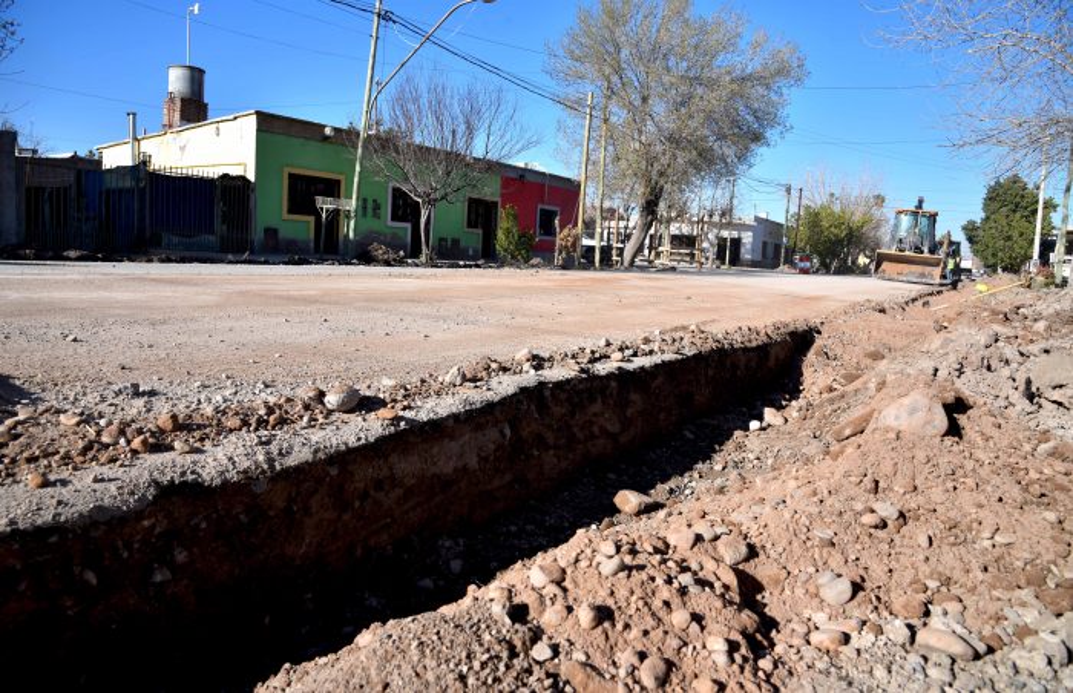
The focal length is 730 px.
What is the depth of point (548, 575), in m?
2.487
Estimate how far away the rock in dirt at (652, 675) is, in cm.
200.8
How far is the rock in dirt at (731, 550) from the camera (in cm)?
274.0
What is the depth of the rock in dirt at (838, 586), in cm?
246.9
